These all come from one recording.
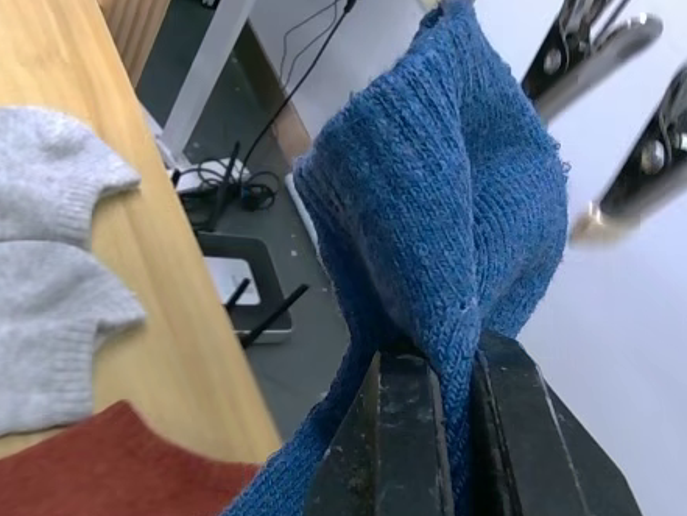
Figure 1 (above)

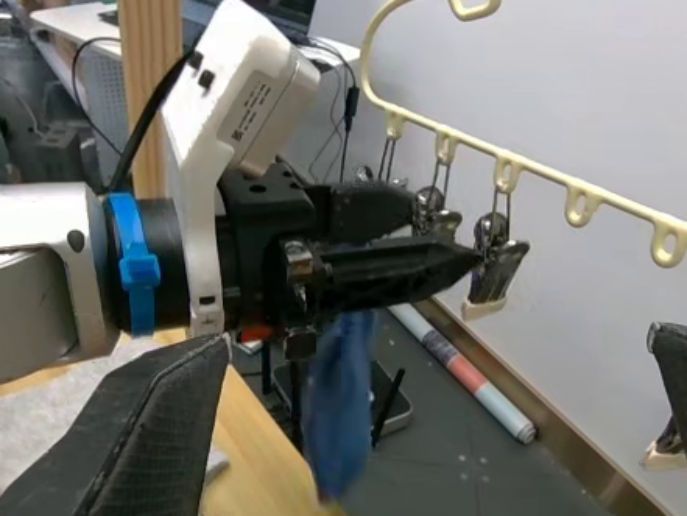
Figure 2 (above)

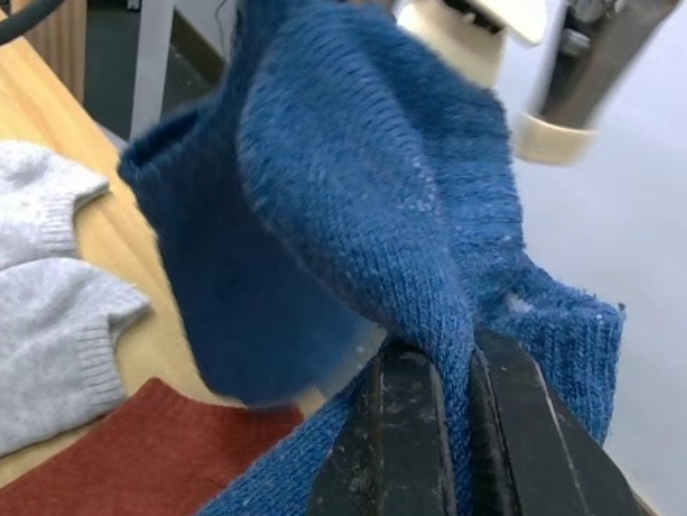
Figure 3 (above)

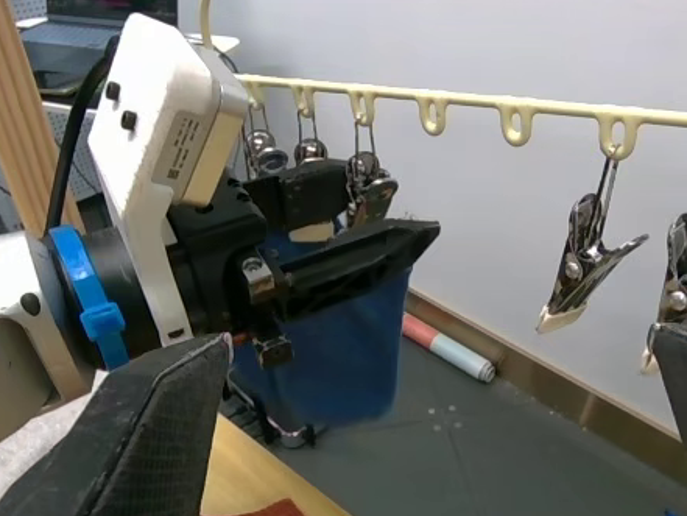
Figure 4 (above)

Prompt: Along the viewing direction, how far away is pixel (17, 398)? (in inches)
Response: Roughly 7.4in from the viewpoint.

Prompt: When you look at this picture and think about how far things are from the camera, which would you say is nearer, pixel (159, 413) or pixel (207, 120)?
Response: That's pixel (159, 413).

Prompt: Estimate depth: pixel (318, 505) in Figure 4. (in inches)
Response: Around 14.0in.

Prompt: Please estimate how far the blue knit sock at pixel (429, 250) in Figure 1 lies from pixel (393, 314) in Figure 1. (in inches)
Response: Straight line: 0.4in.

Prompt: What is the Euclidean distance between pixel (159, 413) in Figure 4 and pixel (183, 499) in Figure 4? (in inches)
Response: They're about 0.6in apart.

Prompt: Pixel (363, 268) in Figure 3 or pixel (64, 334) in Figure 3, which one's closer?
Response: Pixel (363, 268) in Figure 3 is closer to the camera.

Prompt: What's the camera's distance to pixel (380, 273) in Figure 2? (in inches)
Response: Depth: 8.8in.

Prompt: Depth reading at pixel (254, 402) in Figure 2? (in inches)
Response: Estimated at 16.7in.

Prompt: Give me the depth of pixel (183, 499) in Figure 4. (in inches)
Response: It's roughly 3.2in from the lens.

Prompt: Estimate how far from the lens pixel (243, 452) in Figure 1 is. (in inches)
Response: 10.4in, roughly.

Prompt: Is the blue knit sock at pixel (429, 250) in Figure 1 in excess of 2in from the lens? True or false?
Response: True

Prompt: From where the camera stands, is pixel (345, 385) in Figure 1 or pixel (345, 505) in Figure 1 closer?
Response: Pixel (345, 505) in Figure 1, it seems.

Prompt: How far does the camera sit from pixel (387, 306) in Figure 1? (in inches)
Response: Roughly 3.6in.

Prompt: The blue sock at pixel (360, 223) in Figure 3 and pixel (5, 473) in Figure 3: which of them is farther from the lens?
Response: It would be pixel (5, 473) in Figure 3.

